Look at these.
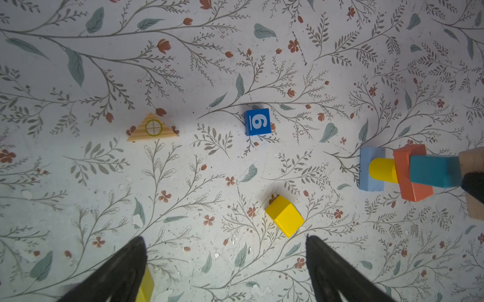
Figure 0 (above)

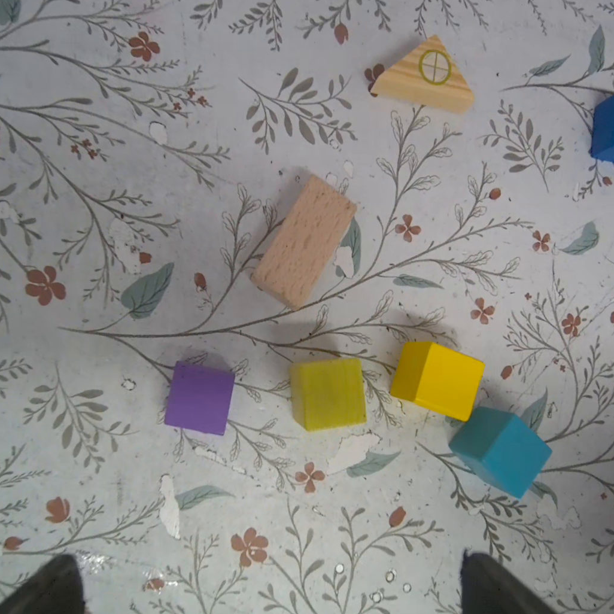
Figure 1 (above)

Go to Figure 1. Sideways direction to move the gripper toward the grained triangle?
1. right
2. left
1.
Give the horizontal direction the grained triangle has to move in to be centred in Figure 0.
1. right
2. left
1.
